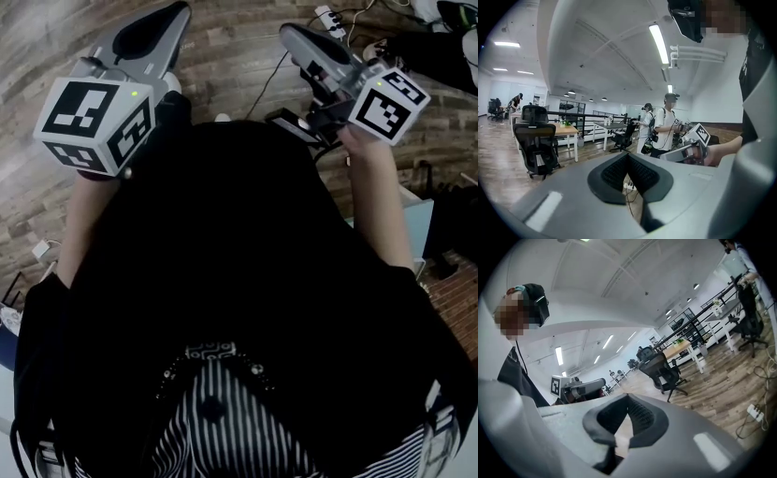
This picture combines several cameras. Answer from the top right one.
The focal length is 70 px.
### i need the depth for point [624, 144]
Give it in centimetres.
241.0 centimetres.

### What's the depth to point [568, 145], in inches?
77.6 inches.

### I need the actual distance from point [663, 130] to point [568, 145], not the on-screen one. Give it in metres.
2.937 metres.

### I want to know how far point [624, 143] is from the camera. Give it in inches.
94.5 inches.

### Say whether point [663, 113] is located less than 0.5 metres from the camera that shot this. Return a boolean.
False

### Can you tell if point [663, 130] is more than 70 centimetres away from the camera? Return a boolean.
True

